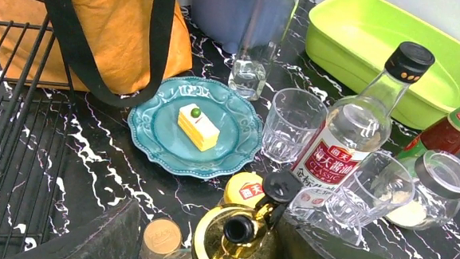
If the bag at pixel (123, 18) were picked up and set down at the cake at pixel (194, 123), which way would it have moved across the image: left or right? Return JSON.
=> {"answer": "right"}
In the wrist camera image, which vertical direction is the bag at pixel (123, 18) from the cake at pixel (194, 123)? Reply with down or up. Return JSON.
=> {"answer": "up"}
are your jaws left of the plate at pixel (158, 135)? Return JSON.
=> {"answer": false}
